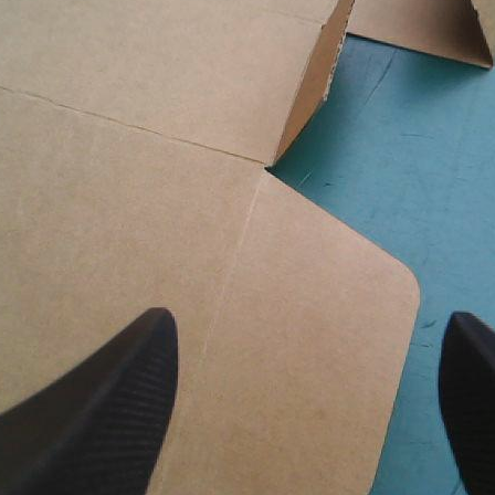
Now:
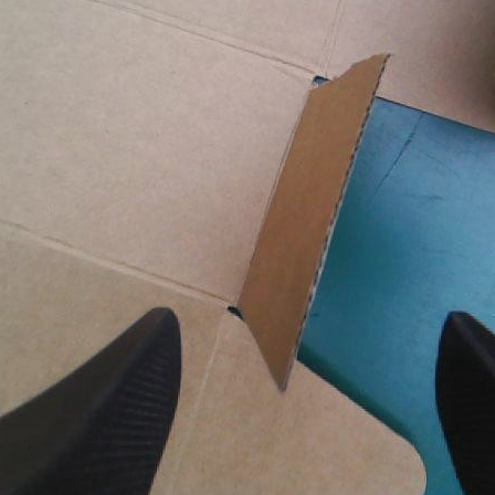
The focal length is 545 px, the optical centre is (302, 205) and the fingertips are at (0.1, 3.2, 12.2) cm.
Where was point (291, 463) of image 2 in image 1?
[314, 287]
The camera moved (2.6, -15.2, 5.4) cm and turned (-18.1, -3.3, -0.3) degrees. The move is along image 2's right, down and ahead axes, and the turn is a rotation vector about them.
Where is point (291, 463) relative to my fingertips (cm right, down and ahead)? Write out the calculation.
Match in image 1: (314, 287)
Lens distortion: small
Corrected for the turn = (314, 287) rotated by (18.1, 3.3, 0.3) degrees = (346, 113)
Shift in y = 113 − 463 = -350 px
Pixels from centre = 113 − 205 = -92 px
Depth = (focal length × move down − pixels from centre × move ahead) ÷ shift = (545 × (-15.2) − (-92) × 5.4) ÷ (-350) = (-8284 − (-496.8)) ÷ (-350) = -7787.2 ÷ (-350) = 22.2 cm
Right of the camera = (x − centre x) × depth ÷ focal length = (291 − 302) × 22.2 ÷ 545 = -0.4 cm
Down from the camera = (y − centre y) × depth ÷ focal length = (463 − 205) × 22.2 ÷ 545 = 10.5 cm
Offset = (right, down, depth) − fingertips = (-0.4, 10.5, 22.2) − (0.1, 3.2, 12.2) = (-0.5, 7.3, 10.0) cm
Between the fingers? no
